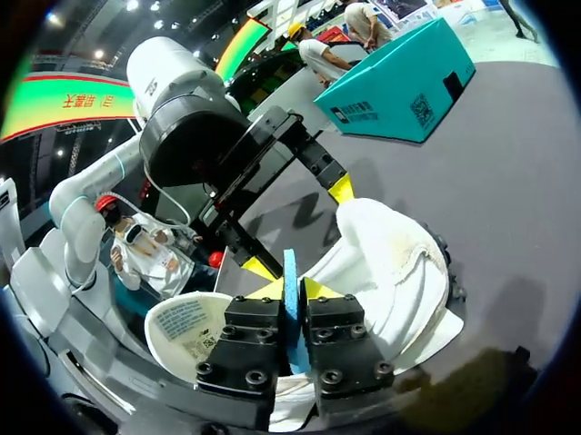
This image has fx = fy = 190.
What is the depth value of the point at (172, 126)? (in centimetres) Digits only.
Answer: 8.6
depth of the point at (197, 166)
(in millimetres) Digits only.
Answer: 127
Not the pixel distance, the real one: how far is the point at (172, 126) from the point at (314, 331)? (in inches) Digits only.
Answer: 4.9
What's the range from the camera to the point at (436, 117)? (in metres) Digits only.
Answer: 0.214
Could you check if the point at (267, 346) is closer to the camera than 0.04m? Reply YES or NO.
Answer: NO.
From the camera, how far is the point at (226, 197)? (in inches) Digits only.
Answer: 7.0
